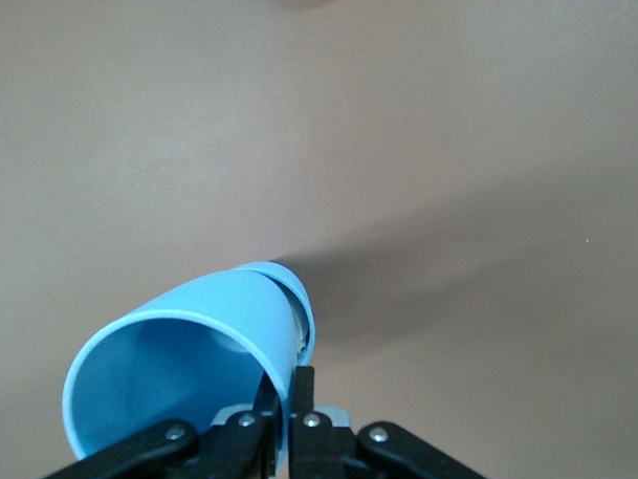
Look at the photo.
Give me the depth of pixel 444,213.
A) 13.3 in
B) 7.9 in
A
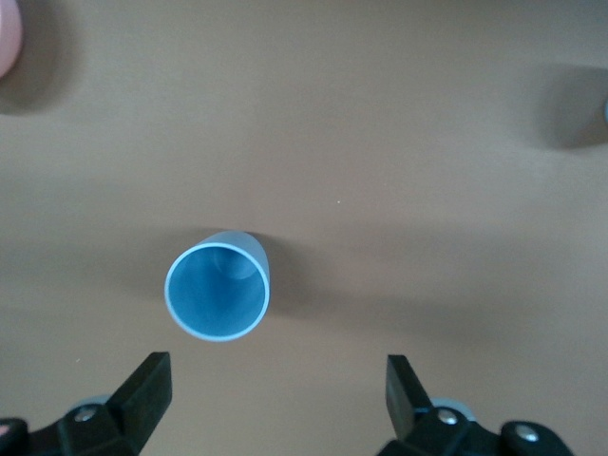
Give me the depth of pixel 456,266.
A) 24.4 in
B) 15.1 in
B
